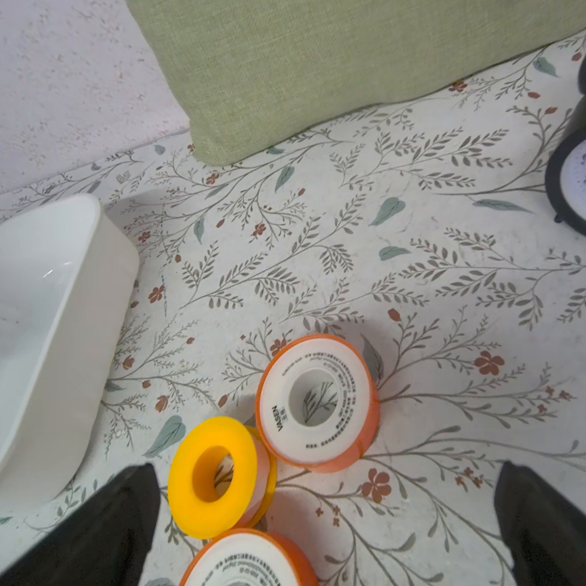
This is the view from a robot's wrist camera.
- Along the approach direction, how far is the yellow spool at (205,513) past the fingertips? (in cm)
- 6.4cm
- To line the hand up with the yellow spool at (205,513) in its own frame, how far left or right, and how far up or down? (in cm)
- left 6.8cm and down 11.0cm
